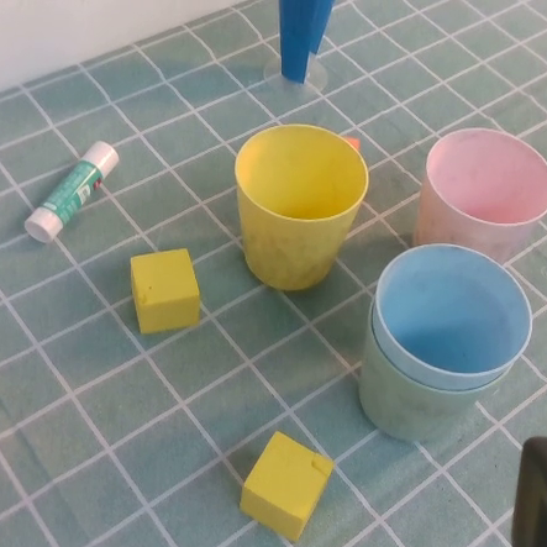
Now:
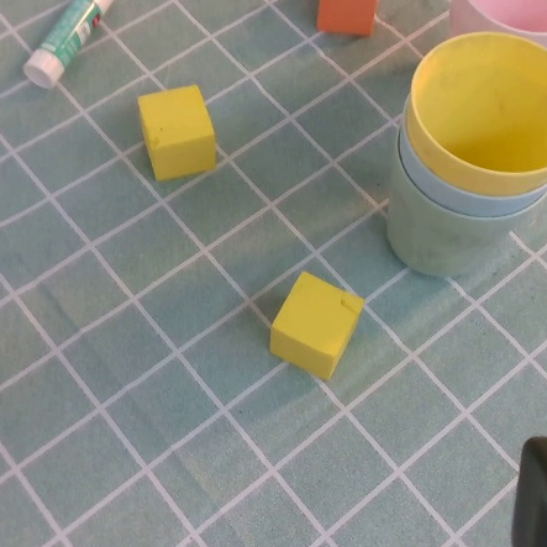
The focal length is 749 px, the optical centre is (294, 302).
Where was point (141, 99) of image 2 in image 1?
[133, 259]
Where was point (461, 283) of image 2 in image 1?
[428, 448]
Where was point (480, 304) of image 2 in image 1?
[446, 470]
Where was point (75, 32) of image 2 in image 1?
[76, 194]
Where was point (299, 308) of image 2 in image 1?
[271, 468]
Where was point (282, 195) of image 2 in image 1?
[259, 353]
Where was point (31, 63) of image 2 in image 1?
[32, 220]
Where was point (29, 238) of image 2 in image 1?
[11, 385]
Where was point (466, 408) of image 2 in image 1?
out of view
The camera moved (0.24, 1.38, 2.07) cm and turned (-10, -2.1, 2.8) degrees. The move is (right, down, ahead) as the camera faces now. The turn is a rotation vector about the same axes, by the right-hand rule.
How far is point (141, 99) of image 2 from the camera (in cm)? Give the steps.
Same point in image 1: (133, 259)
Lens distortion: small
With the camera's turn undone = (133, 259) rotated by (10, 2.1, -2.8) degrees = (153, 133)
Disparity in y = 133 − 99 = 34 px
Pixels from centre = 133 − 302 = -169 px
Depth = (focal length × move down − pixels from centre × move ahead) ÷ disparity = (749 × 1.38 − (-169) × 2.07) ÷ 34 = (1033.62 − (-349.83)) ÷ 34 = 1383.45 ÷ 34 = 40.7 cm
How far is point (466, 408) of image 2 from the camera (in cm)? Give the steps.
Same point in image 1: out of view, so can't triangulate
Depth by eye ≈ 39.0 cm
